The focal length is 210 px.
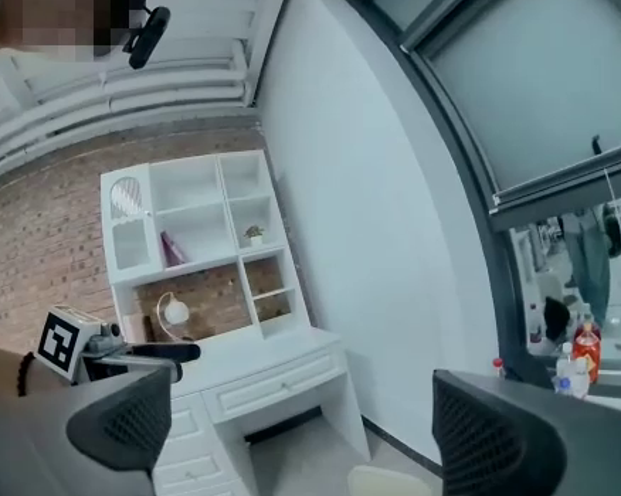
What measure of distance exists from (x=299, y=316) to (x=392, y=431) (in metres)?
0.843

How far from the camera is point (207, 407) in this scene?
61.2 centimetres

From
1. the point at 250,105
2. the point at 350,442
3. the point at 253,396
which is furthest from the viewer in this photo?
the point at 250,105

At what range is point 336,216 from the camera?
105.0 cm

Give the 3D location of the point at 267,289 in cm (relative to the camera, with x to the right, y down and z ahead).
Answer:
(-29.9, 28.7, 143.6)

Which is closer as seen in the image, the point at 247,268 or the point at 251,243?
the point at 251,243

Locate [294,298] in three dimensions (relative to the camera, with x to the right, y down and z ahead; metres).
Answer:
(-0.099, 0.308, 1.283)

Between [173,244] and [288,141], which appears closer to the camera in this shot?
[173,244]

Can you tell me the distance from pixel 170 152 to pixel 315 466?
231.1 cm

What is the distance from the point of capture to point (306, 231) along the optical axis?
4.553ft

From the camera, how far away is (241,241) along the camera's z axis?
132.4 centimetres

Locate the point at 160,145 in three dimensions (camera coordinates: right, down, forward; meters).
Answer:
(-1.136, -0.821, 1.382)

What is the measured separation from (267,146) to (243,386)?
5.731 feet

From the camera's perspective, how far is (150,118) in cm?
133.5

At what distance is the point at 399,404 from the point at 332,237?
89.6 cm

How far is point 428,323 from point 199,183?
5.061 feet

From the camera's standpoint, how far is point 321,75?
0.911 m

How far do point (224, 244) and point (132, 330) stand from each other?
0.745 meters

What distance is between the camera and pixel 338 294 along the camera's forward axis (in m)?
1.170

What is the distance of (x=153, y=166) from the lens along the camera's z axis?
1054mm

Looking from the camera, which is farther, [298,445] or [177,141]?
[177,141]

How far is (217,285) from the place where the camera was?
1.344m

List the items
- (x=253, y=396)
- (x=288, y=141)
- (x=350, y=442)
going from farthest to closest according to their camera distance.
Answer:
(x=288, y=141), (x=350, y=442), (x=253, y=396)
